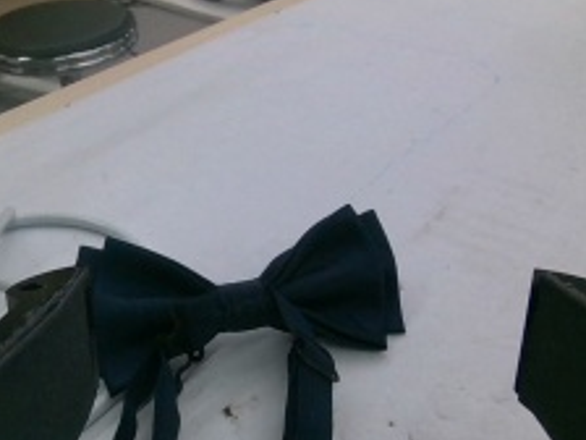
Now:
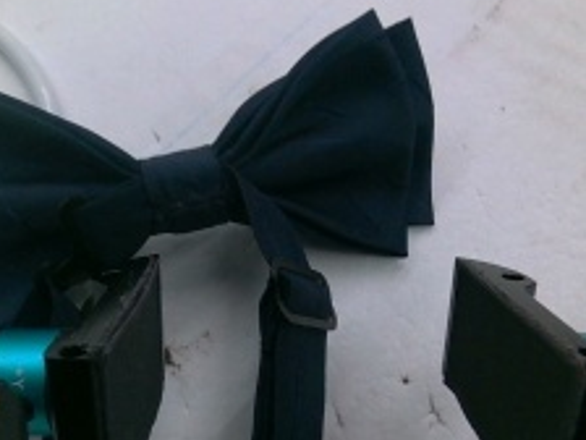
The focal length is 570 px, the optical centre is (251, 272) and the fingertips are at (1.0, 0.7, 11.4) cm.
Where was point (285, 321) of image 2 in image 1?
[302, 362]
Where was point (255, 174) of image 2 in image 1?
[285, 292]
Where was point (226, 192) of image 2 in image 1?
[267, 300]
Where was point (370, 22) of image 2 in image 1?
[348, 210]
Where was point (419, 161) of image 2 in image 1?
[390, 291]
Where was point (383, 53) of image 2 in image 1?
[356, 226]
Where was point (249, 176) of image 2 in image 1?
[282, 293]
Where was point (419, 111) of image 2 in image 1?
[385, 260]
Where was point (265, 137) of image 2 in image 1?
[289, 272]
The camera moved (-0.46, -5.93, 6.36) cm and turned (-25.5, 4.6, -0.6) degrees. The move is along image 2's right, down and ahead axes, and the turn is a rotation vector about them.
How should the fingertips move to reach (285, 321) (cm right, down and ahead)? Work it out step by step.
Match in image 1: (302, 362)
Lens distortion: small
With the camera's turn undone = (302, 362) rotated by (25.5, -4.6, 0.6) degrees = (257, 103)
Parallax in y = 103 - 321 = -218 px
Pixels from centre = 103 - 272 = -169 px
Depth = (focal length · move down - pixels from centre · move ahead) / parallax = (570 · (-5.93) - (-169) · 6.36) / (-218) = (-3380.1 - (-1074.84)) / (-218) = -2305.26 / (-218) = 10.6 cm
Right of the camera = (x - centre x) · depth / focal length = (285 - 251) · 10.6 / 570 = 0.6 cm
Down from the camera = (y - centre y) · depth / focal length = (321 - 272) · 10.6 / 570 = 0.9 cm
From the fingertips = (right, down, depth) - fingertips = (0.6, 0.9, 10.6) - (1.0, 0.7, 11.4) = (-0.4, 0.2, -0.8) cm
Between the fingers? yes
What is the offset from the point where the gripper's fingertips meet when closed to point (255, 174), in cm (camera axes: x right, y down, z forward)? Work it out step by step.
Match in image 1: (285, 292)
Lens distortion: small
With the camera's turn undone = (285, 292) rotated by (25.5, -4.6, 0.6) degrees = (241, 24)
Parallax in y = 24 - 174 = -150 px
Pixels from centre = 24 - 272 = -248 px
Depth = (focal length · move down - pixels from centre · move ahead) / parallax = (570 · (-5.93) - (-248) · 6.36) / (-150) = (-3380.1 - (-1577.28)) / (-150) = -1802.82 / (-150) = 12.0 cm
Right of the camera = (x - centre x) · depth / focal length = (255 - 251) · 12.0 / 570 = 0.1 cm
Down from the camera = (y - centre y) · depth / focal length = (174 - 272) · 12.0 / 570 = -2.1 cm
From the fingertips = (right, down, depth) - fingertips = (0.1, -2.1, 12.0) - (1.0, 0.7, 11.4) = (-0.9, -2.8, 0.6) cm
Between the fingers? no
